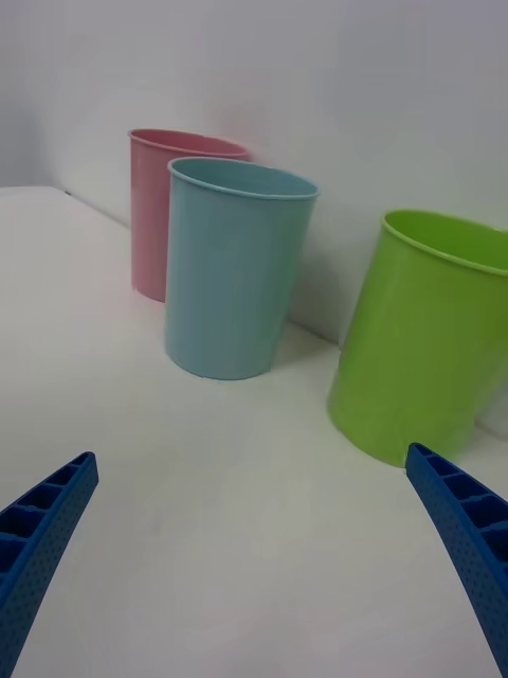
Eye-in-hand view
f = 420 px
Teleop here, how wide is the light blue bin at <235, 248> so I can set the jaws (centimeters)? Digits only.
14.3
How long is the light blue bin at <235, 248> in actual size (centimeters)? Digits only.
26.6
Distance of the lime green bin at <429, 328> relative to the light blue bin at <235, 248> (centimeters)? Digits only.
19.3
